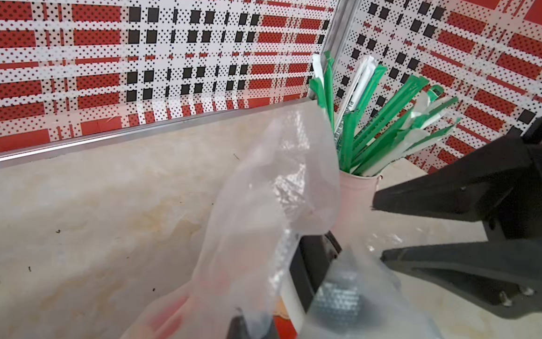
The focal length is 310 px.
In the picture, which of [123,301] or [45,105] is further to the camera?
[45,105]

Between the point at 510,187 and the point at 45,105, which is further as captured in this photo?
the point at 45,105

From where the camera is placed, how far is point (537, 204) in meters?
0.177

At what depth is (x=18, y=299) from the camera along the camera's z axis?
0.931 ft

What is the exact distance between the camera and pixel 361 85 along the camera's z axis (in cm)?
44.0

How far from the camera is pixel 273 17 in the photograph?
2.145ft

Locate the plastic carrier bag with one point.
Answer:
(281, 177)

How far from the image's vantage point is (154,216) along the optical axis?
15.75 inches

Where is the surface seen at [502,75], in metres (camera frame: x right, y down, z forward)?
(0.422, -0.162, 0.603)

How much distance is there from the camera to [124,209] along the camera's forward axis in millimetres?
395

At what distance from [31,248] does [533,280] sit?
0.412 metres

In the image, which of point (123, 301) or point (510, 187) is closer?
point (510, 187)

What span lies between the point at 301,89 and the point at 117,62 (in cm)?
48.6

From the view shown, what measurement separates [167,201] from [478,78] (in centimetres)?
61.3

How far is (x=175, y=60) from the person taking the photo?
0.564 m

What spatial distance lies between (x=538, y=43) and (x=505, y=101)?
3.88 inches

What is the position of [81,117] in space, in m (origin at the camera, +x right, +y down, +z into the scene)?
(-0.318, -0.082, 0.501)

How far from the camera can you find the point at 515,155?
18.0 centimetres
